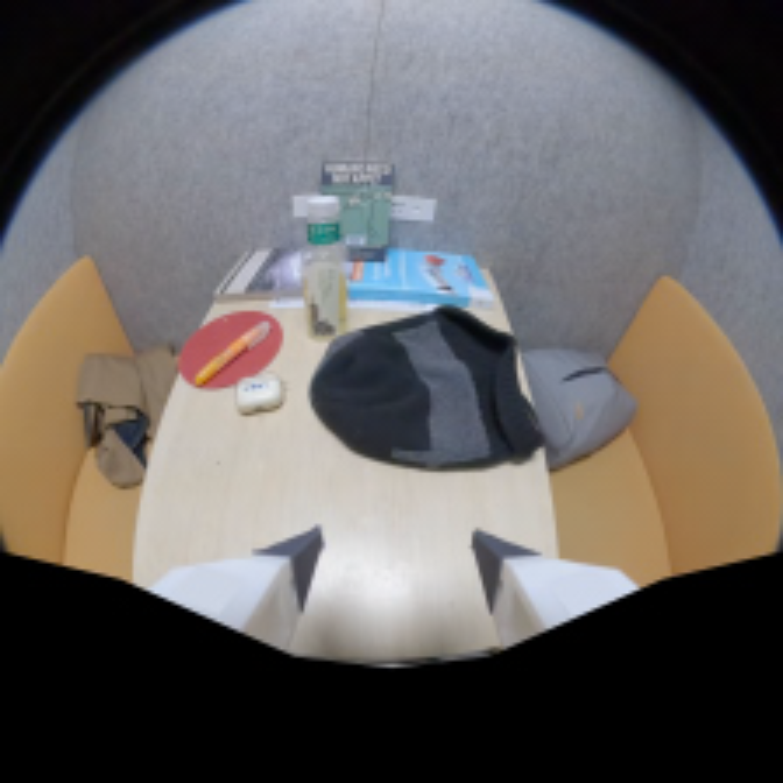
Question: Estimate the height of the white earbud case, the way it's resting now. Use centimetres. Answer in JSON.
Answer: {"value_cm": 2.4}

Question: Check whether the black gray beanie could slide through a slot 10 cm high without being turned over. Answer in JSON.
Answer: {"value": true}

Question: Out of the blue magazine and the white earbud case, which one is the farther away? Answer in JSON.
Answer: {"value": "blue magazine"}

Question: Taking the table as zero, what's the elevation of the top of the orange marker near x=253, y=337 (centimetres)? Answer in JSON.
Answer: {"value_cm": 2.1}

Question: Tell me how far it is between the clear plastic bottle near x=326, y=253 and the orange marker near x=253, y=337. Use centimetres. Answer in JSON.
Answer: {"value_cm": 16.5}

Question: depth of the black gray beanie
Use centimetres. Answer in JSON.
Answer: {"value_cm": 36.1}

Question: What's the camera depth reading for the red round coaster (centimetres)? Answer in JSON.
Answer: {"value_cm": 41.6}

